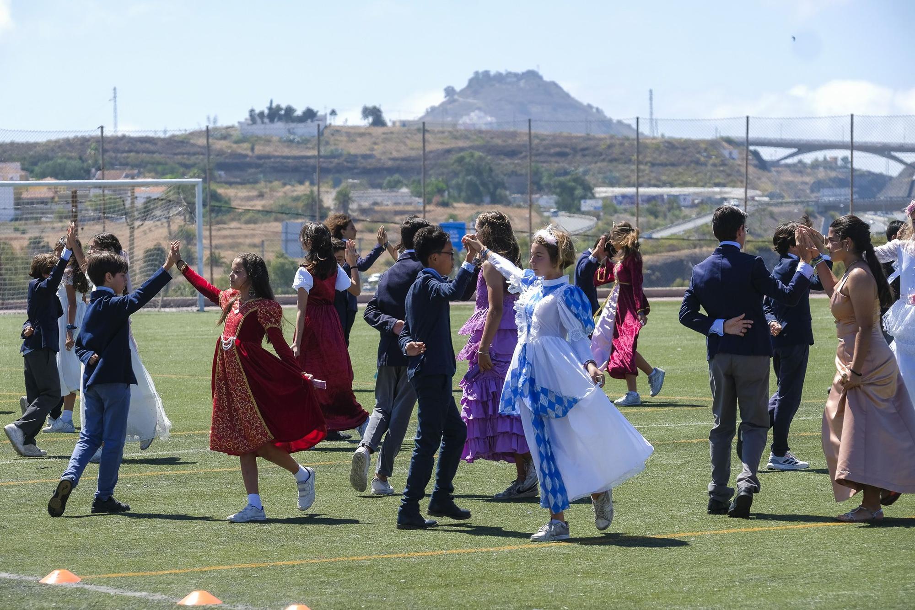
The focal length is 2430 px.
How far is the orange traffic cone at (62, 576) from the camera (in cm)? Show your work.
Edge pixels: (40, 580), (81, 580)
True size ≈ 19.7 cm
Size in the image = 81 − 40 = 41 px
Distance from the camera = focal length × true size ÷ size in the image = 2430 × 19.7 ÷ 41 = 1167.6 cm
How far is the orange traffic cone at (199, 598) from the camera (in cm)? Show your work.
Edge pixels: (177, 602), (222, 601)
True size ≈ 20.0 cm
Size in the image = √((222 − 177)² + (602 − 601)²) = 45 px
Distance from the camera = focal length × true size ÷ size in the image = 2430 × 20.0 ÷ 45 = 1080.0 cm
